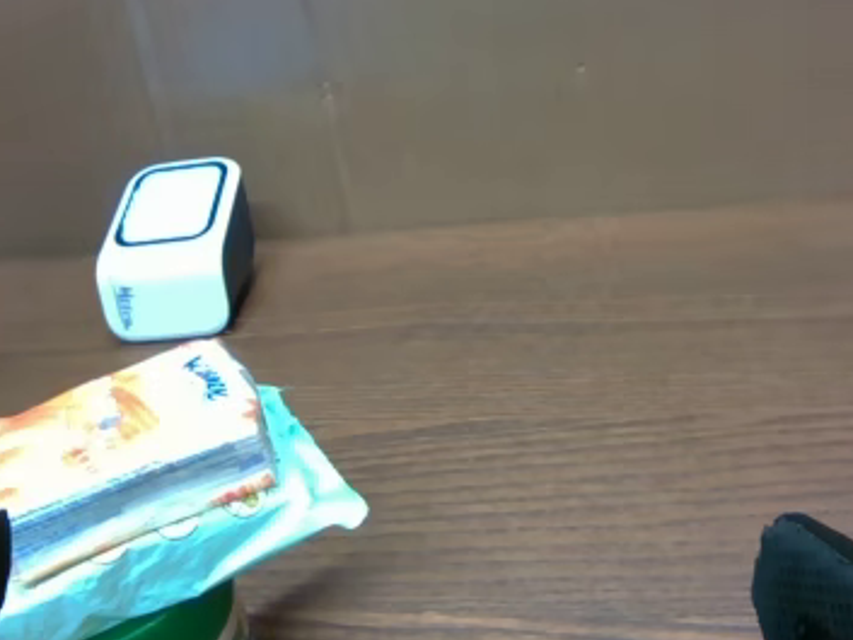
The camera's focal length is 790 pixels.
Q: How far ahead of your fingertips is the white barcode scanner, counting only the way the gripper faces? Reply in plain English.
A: Roughly 38.9 cm ahead of the tips.
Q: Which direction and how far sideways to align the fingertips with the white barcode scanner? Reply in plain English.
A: Should be 13.9 cm left.
